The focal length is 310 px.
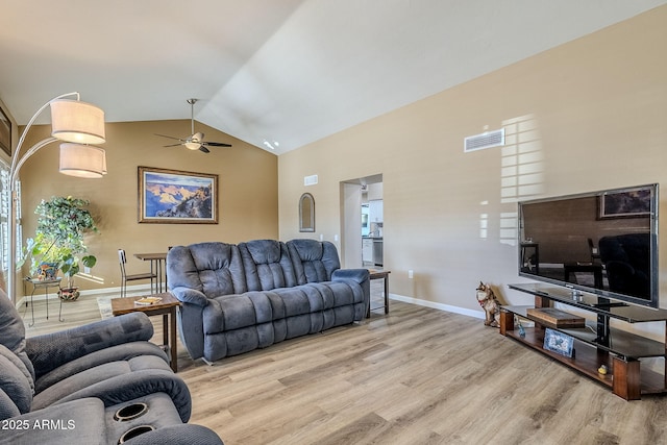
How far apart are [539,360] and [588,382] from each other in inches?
16.1

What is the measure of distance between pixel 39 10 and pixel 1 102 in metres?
2.31

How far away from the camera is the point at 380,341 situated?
10.4ft

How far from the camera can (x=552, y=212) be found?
2900 mm

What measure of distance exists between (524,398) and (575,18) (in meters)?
3.35

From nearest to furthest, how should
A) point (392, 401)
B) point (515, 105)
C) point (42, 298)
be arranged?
1. point (392, 401)
2. point (515, 105)
3. point (42, 298)

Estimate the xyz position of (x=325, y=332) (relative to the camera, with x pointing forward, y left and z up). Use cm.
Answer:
(344, 9, -123)

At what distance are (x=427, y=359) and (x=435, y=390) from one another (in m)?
0.52

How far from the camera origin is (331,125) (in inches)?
229

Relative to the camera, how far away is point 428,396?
214 centimetres

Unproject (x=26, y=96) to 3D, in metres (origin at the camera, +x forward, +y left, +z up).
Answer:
(3.98, 3.97, 1.63)

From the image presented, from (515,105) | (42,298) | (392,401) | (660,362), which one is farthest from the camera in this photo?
(42,298)

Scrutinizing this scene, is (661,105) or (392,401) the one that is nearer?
(392,401)

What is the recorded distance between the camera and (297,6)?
10.7ft

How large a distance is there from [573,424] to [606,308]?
1.00m

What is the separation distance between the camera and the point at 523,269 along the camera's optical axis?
328 centimetres

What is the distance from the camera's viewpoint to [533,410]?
6.48 ft

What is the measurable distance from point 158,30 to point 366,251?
6946mm

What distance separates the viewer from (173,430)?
0.88m

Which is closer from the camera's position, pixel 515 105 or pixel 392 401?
pixel 392 401

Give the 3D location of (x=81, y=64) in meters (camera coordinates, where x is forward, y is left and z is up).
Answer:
(3.53, 2.88, 1.81)

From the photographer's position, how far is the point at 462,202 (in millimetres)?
4090
